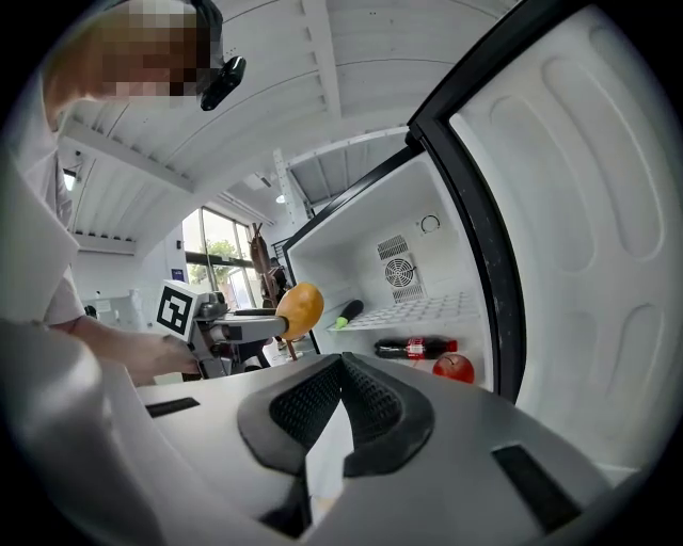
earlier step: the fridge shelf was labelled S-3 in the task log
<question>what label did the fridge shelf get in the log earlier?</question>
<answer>the fridge shelf was labelled S-3.</answer>
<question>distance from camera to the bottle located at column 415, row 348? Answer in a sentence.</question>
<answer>From the lens, the bottle located at column 415, row 348 is about 38.3cm away.</answer>
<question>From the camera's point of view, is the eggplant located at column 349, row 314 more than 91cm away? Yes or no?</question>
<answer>no</answer>
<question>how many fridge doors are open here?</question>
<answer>just one</answer>
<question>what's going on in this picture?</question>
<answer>a person is using a hand-held gripper to hold a yellow-orange fruit next to an open fridge, with another gripper in the foreground.</answer>
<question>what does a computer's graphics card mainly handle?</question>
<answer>rendering images and video</answer>
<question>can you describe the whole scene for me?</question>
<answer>it's a fisheye view from a gripper with dark jaws, facing an open fridge with a few items inside. on the left, someone in a light top with a blurred-out face is by a second gripper that has a square black and white marker and is holding a yellow-orange fruit. behind them is a bright room with a white ceiling and a big window.</answer>
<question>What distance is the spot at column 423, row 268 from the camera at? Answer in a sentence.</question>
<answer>In this image, the depth of the spot at column 423, row 268 is roughly 39.2cm.</answer>
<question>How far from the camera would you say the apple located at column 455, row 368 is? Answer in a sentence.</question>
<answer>From the viewpoint of this photo, the apple located at column 455, row 368 is 22.8cm away.</answer>
